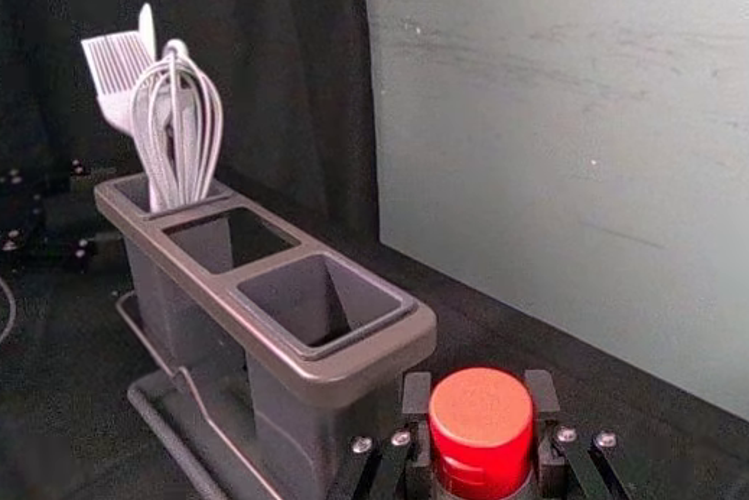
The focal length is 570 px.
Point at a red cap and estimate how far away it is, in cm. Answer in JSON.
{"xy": [479, 412], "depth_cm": 13.4}
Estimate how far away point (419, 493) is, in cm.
13.3
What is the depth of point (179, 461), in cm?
33.2
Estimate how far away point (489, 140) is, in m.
0.865
